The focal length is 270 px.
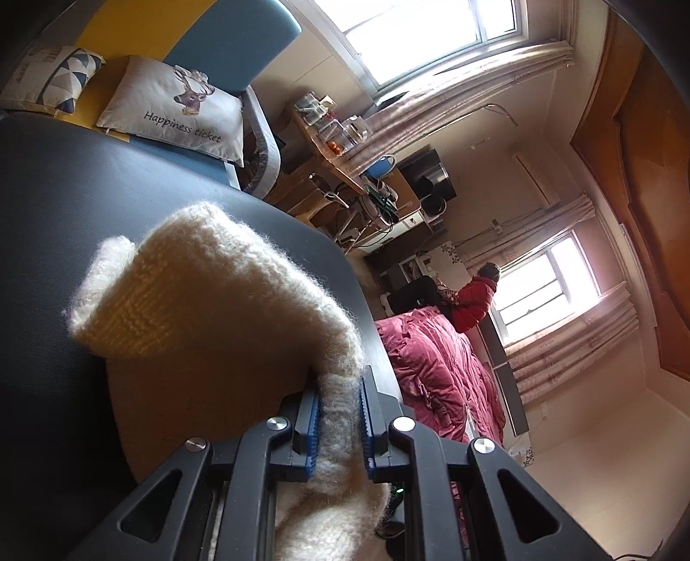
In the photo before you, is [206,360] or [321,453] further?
[206,360]

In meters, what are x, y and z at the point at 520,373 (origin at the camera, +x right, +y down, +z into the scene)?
(1.973, 0.789, 2.326)

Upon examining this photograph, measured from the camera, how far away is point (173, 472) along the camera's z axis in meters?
0.050

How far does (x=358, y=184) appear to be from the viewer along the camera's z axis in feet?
4.477

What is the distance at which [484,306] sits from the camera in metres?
1.917

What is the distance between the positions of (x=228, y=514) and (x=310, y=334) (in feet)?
0.228

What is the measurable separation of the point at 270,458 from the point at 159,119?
822 mm

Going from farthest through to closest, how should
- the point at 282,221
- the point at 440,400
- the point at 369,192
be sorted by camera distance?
the point at 369,192, the point at 440,400, the point at 282,221

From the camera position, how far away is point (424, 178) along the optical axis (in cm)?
226.8

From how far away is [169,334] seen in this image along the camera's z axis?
0.092 metres

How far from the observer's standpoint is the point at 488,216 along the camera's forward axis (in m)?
2.476

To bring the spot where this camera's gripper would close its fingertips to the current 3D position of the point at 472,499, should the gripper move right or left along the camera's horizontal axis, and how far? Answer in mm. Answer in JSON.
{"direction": "right", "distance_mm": 37}

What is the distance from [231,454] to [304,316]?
0.055 metres

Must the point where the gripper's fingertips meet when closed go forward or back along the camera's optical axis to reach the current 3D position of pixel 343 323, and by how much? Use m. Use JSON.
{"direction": "back", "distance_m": 0.027}

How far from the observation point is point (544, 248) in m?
2.257

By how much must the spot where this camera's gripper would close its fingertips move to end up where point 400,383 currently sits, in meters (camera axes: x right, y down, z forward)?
(0.222, 0.265, 0.786)

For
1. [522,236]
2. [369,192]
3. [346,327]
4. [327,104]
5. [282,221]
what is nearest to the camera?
[346,327]

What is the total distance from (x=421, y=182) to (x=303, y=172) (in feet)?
5.189

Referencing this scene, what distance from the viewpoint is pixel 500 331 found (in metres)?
2.545

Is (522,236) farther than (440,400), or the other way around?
(522,236)

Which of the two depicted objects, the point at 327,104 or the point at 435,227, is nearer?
the point at 327,104

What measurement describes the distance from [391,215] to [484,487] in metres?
1.978

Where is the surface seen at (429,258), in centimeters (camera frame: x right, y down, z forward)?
(94.8, -44.8, 266.7)

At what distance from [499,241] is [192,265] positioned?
9.886ft

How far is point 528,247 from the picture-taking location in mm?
2273

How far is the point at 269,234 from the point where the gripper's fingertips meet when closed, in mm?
397

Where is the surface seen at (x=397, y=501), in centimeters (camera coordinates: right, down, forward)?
(4.1, 14.1, 14.5)
